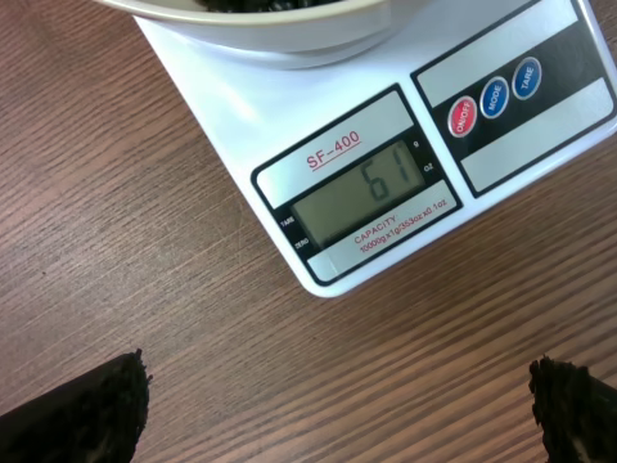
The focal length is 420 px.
- Length of the straight line joining the scale at [377, 145] and the display at [379, 181]?
- 1.4 centimetres
- What is the real-world size of the display at [379, 181] at its longest?
A. 5.0 centimetres
B. 10.3 centimetres
- A
- Grasp planning: width of the display at [379, 181]?
A. 2.1 centimetres
B. 1.0 centimetres
C. 0.5 centimetres
- A
